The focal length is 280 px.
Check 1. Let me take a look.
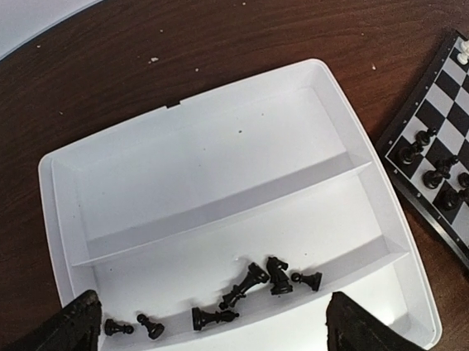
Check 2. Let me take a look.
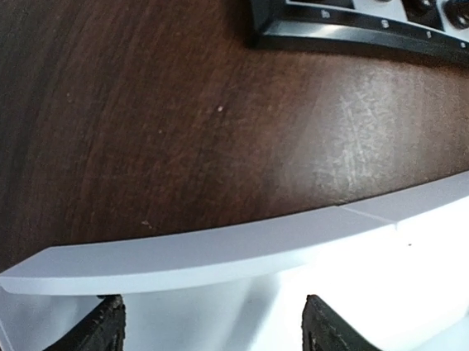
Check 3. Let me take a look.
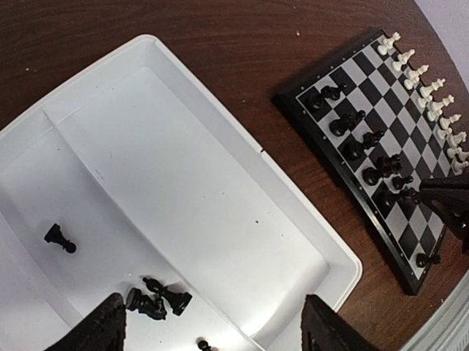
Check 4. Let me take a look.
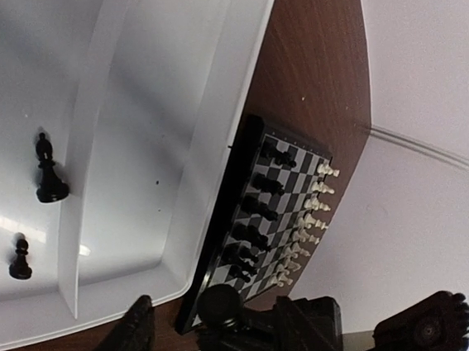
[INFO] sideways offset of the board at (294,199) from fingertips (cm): 12 to the right
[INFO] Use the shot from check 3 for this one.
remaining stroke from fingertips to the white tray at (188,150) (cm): 15
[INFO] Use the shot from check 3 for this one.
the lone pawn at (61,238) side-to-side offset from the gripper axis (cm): 11 to the left
